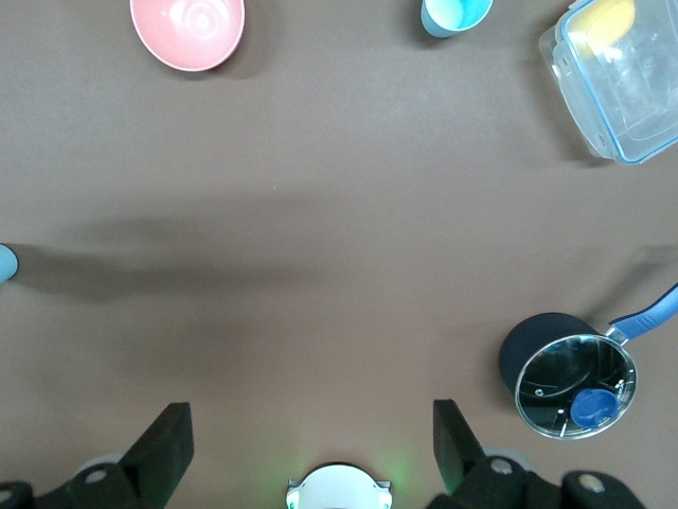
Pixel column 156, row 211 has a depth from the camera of 59.8cm.
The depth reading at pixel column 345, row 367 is 66.5cm.
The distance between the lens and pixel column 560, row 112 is 55.3cm.
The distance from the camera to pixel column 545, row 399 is 62.0cm.
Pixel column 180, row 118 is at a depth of 56.2cm.
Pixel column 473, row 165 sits 57.4cm from the camera.
